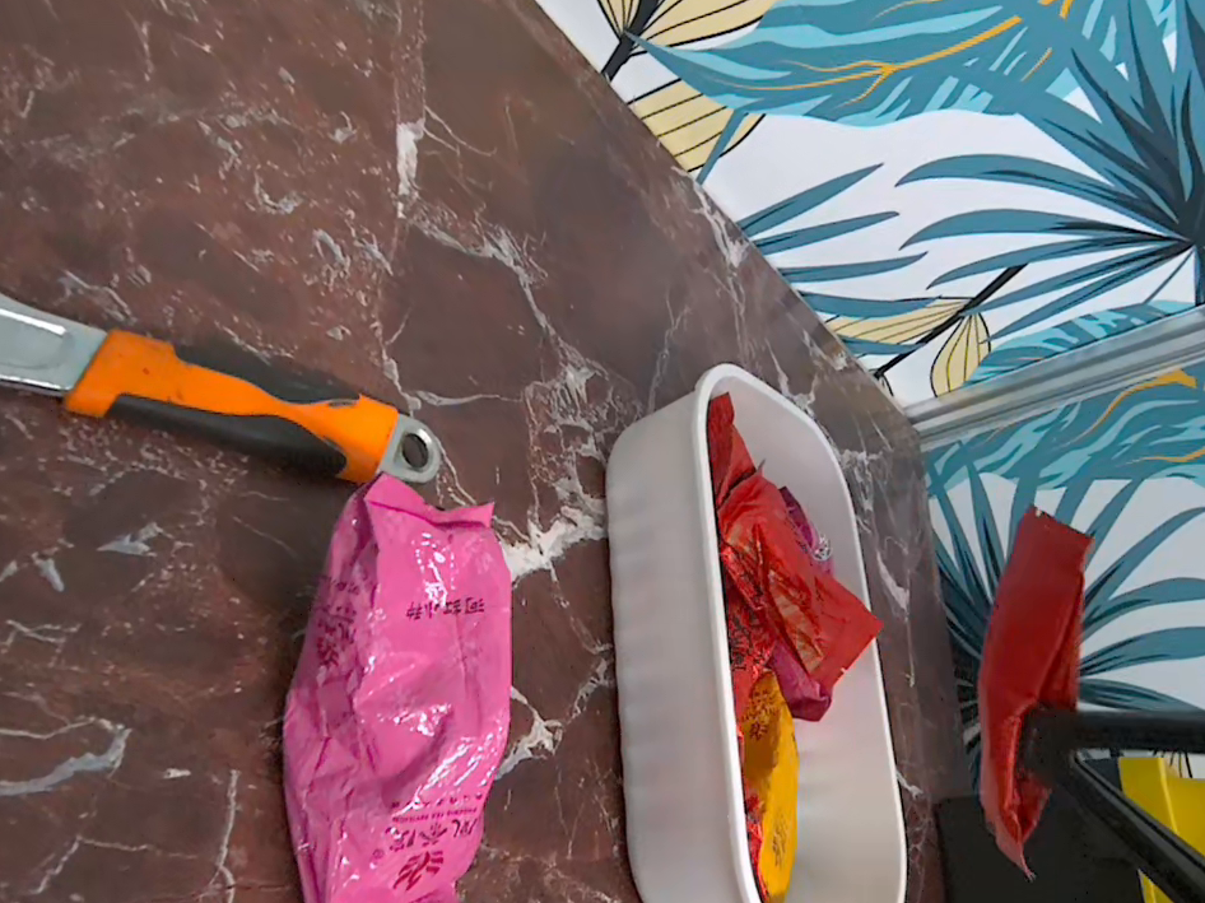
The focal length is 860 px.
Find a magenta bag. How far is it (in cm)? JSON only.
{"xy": [398, 707], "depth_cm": 24.3}
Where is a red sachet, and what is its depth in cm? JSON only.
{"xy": [1034, 623], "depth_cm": 28.1}
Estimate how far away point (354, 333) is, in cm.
31.2
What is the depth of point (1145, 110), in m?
0.595
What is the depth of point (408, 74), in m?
0.372
